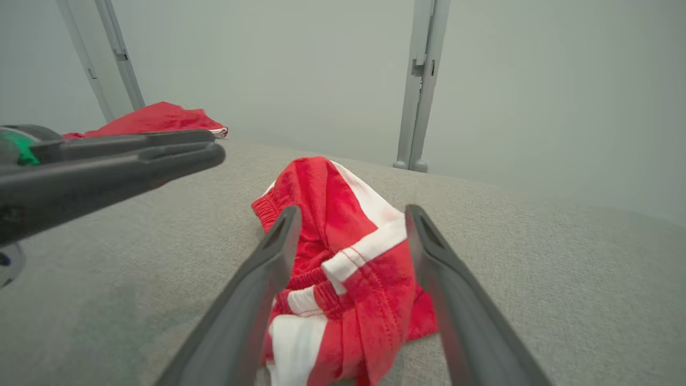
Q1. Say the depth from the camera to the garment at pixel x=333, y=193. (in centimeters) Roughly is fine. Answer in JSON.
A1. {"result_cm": 22}

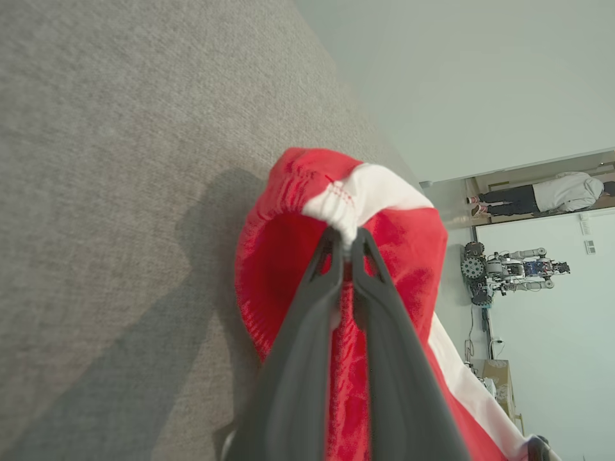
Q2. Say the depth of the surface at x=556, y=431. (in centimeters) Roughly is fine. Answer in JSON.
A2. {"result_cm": 254}

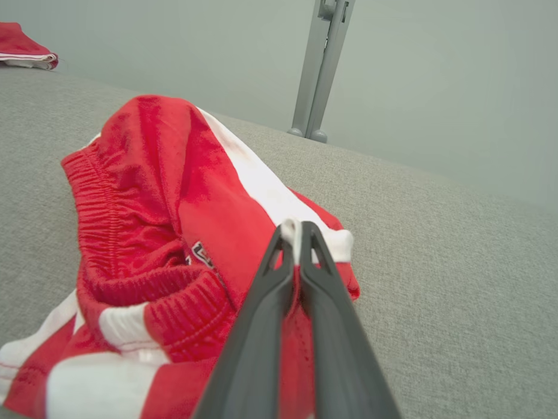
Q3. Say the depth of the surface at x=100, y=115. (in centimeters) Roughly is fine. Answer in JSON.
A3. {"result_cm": 30}

